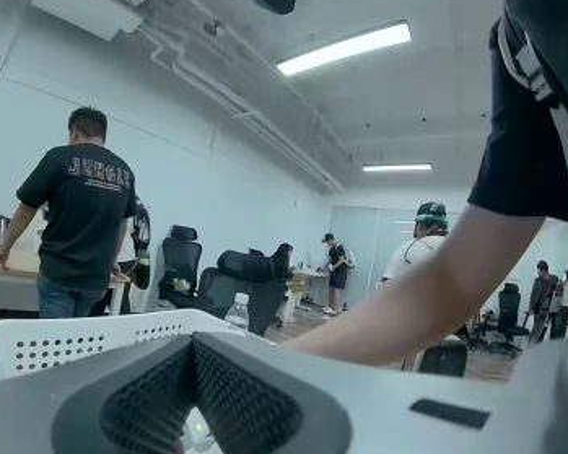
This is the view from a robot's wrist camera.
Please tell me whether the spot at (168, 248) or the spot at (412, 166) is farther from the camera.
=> The spot at (412, 166).
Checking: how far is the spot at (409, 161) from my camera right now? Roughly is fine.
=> 560 cm.
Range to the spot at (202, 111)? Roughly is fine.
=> 305 cm.
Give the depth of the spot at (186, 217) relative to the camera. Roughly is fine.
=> 299 cm.
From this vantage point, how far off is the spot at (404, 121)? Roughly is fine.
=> 471 cm.
